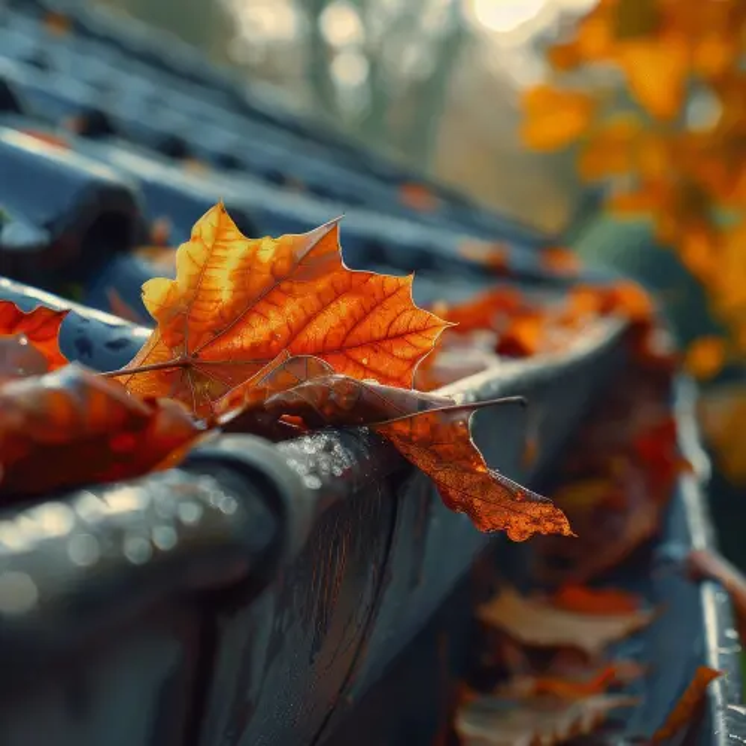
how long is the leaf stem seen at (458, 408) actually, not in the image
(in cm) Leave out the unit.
4.3
